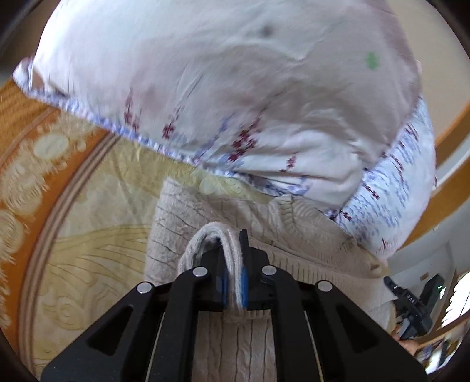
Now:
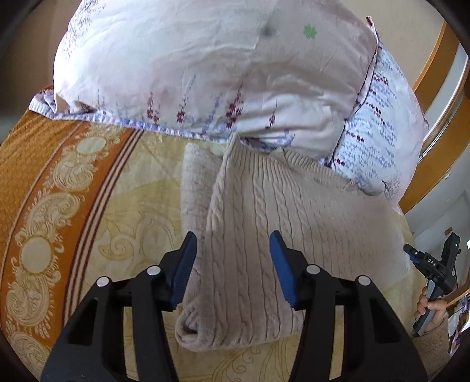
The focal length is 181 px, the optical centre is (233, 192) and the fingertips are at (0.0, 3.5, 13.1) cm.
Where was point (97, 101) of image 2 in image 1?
[67, 86]
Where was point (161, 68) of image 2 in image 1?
[152, 54]
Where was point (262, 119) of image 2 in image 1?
[279, 159]
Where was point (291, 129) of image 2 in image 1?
[310, 177]
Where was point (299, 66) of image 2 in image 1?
[347, 101]
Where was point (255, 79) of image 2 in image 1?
[287, 104]
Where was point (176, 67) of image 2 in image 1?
[176, 57]
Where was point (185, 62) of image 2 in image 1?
[191, 52]
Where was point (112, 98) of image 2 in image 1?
[82, 86]
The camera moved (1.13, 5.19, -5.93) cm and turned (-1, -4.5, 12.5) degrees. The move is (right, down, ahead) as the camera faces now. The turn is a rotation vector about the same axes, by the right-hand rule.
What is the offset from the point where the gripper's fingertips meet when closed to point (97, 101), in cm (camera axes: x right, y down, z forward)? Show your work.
Match in image 1: (67, 86)
Lens distortion: too large to triangulate
Depth ≈ 15.9 cm
Right of the camera ≈ -17.3 cm
Down from the camera ≈ -11.5 cm
Offset = (right, down, depth) − fingertips = (-17.3, -11.5, 15.9) − (0.0, 3.5, 13.1) = (-17.3, -15.0, 2.8) cm
Is that point where the fingertips would close? no
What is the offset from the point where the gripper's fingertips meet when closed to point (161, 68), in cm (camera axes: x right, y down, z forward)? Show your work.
Match in image 1: (152, 54)
Lens distortion: too large to triangulate
Depth ≈ 14.8 cm
Right of the camera ≈ -7.7 cm
Down from the camera ≈ -13.2 cm
Offset = (right, down, depth) − fingertips = (-7.7, -13.2, 14.8) − (0.0, 3.5, 13.1) = (-7.7, -16.7, 1.7) cm
Is that point where the fingertips would close? no
